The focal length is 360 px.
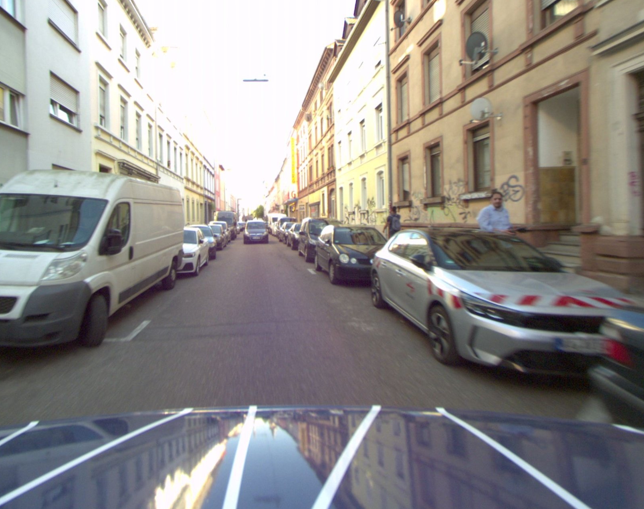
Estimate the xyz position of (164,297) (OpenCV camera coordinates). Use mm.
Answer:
(-3753, 1010, 8130)

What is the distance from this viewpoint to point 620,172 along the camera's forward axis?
23.0 ft

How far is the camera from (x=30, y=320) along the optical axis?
3.46 metres

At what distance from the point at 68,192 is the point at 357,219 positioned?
18824 mm

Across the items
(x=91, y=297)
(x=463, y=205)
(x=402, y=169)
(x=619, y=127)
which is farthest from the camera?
(x=402, y=169)

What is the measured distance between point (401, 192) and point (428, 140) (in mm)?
3101

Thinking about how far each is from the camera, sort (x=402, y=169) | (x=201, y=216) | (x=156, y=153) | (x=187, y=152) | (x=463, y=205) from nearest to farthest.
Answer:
(x=463, y=205), (x=402, y=169), (x=156, y=153), (x=187, y=152), (x=201, y=216)

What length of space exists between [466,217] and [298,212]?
4250 cm

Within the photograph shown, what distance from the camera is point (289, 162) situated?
199 ft

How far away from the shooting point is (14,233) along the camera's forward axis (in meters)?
4.91

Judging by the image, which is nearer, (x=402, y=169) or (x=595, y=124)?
(x=595, y=124)

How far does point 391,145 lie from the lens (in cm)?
1662

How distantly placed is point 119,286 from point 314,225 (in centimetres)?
1012

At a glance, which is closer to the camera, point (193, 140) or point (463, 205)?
point (463, 205)

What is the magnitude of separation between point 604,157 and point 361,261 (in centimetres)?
459

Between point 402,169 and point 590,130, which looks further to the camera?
point 402,169

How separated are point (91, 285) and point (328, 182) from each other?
27056mm

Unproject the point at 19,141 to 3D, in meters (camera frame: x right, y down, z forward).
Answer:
(-7.46, -2.75, 7.55)

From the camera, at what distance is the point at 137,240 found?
5.69 m

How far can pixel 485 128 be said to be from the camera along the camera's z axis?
10400 millimetres

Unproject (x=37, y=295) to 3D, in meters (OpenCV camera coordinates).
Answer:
(-3.26, 0.49, 3.69)

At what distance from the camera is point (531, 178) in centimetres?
896

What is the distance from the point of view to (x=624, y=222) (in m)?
7.07
